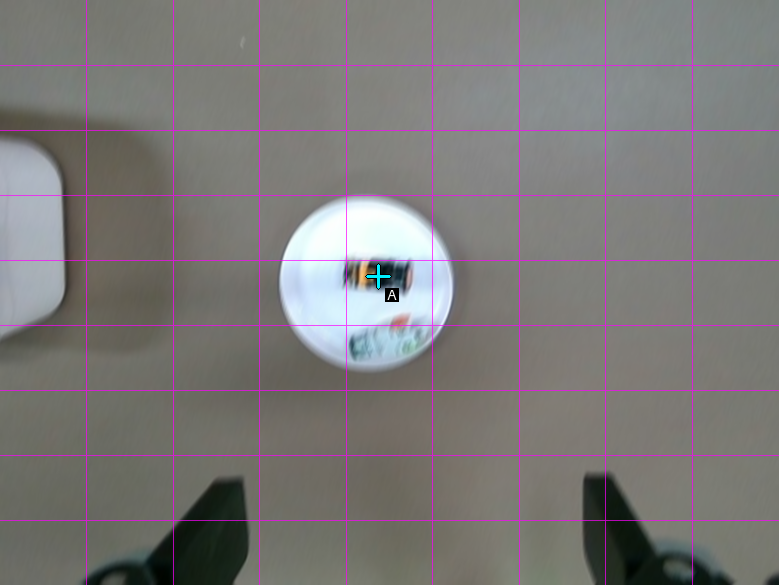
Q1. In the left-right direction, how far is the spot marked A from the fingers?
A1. 6.0cm to the left

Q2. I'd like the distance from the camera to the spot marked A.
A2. approximately 58.7cm

